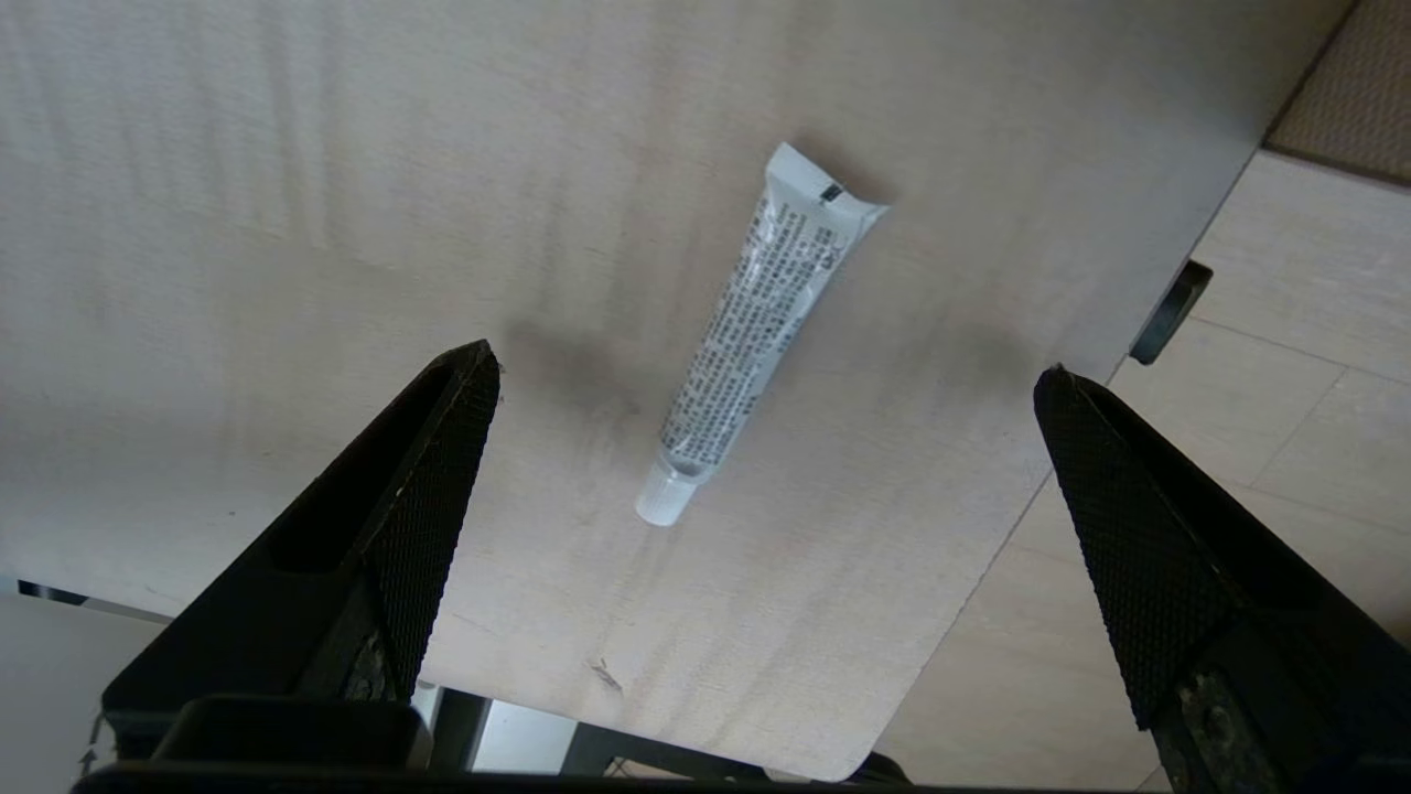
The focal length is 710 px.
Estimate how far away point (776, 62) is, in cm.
10.3
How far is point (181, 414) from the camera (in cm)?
13.8
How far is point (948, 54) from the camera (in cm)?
10.1
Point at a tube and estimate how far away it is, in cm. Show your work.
Position in the image: (761, 331)
Endpoints: (659, 445), (832, 178)
Size in pixels = √((832 − 659)² + (445 − 178)²) = 318 px
Physical size ≈ 5.7 cm
Distance = focal length × physical size ÷ size in pixels = 710 × 5.7 ÷ 318 = 12.7 cm
